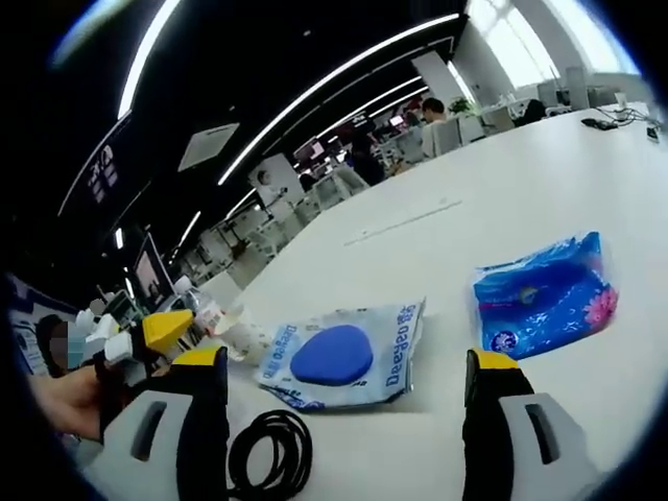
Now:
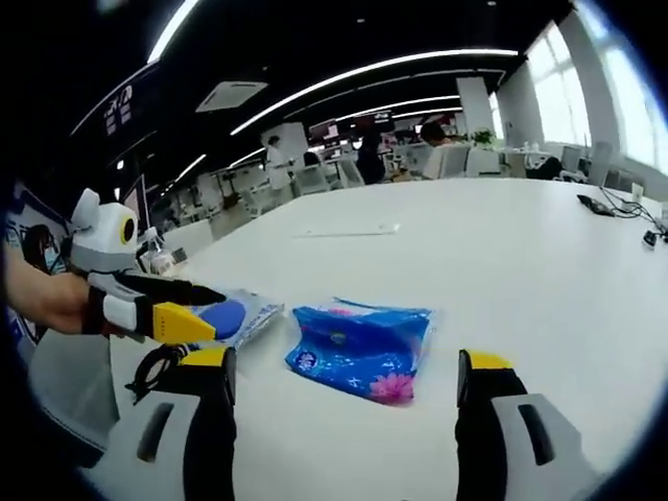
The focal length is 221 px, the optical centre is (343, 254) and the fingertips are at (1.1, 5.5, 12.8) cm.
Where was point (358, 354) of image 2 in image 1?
[551, 302]
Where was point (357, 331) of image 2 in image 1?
[545, 276]
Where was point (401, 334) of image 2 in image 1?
[580, 258]
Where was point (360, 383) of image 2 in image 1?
[577, 324]
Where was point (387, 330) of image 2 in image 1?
[571, 260]
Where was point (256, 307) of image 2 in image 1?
[381, 321]
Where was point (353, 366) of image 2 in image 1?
[554, 317]
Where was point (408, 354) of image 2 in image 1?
[590, 275]
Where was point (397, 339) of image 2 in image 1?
[579, 265]
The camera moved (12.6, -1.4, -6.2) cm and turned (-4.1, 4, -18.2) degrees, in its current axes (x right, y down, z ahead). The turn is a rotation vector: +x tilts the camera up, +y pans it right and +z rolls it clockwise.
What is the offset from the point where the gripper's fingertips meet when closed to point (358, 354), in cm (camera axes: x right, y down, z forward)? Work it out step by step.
In image 1: (551, 302)
Lens distortion: too large to triangulate
Depth by eye ≈ 18.9 cm
Right of the camera ≈ 1.4 cm
Down from the camera ≈ 9.2 cm
From the fingertips = (right, down, depth) - fingertips = (1.4, 9.2, 18.9) - (1.1, 5.5, 12.8) = (0.3, 3.7, 6.1) cm
Between the fingers? no
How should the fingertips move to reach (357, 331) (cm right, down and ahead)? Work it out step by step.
In image 1: (545, 276)
Lens distortion: too large to triangulate
Depth by eye ≈ 19.2 cm
Right of the camera ≈ 1.3 cm
Down from the camera ≈ 7.0 cm
From the fingertips = (right, down, depth) - fingertips = (1.3, 7.0, 19.2) - (1.1, 5.5, 12.8) = (0.2, 1.5, 6.4) cm
Between the fingers? no
